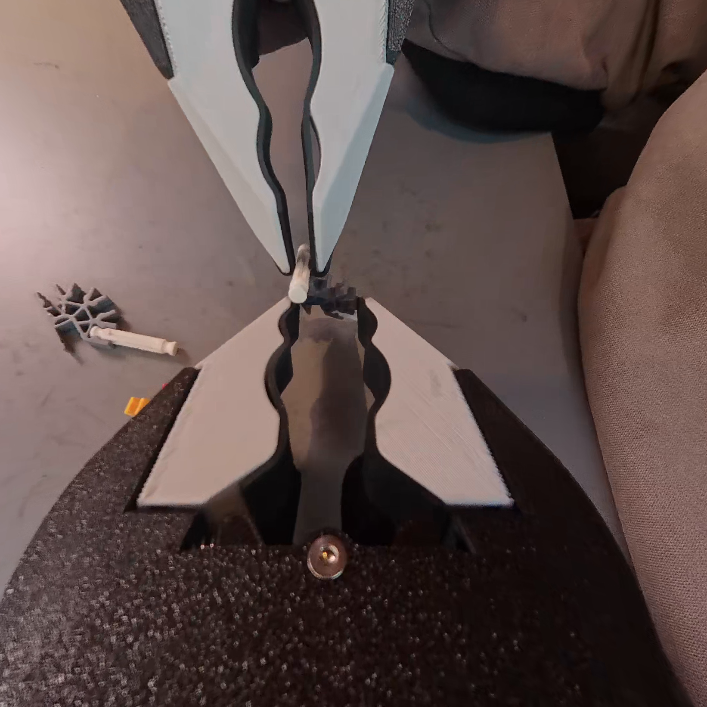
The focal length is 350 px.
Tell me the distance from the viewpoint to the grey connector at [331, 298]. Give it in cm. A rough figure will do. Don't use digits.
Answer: Fifteen centimetres
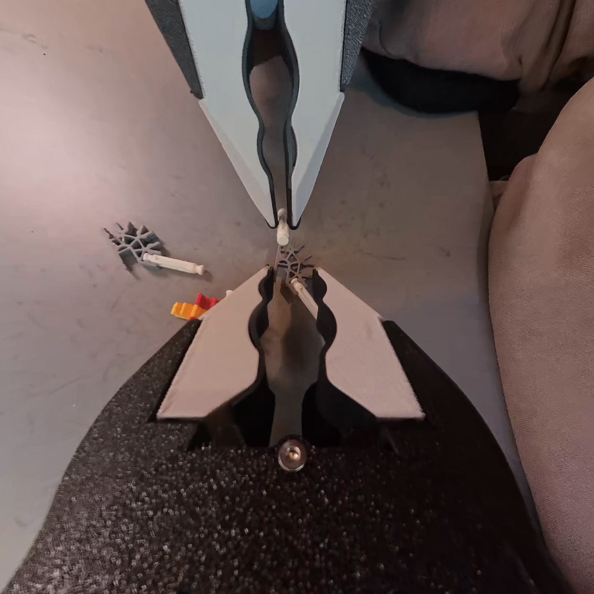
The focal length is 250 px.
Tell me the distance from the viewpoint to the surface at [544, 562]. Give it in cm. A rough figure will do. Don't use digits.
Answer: Four centimetres
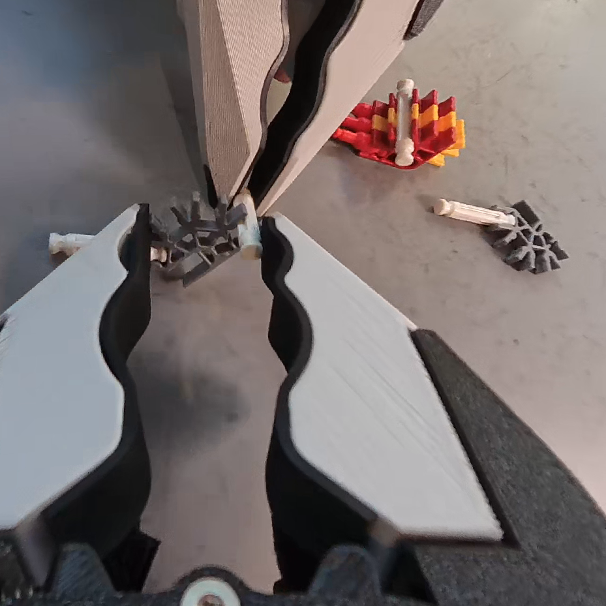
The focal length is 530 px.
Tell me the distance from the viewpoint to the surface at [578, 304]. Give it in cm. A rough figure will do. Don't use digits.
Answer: Twenty-three centimetres
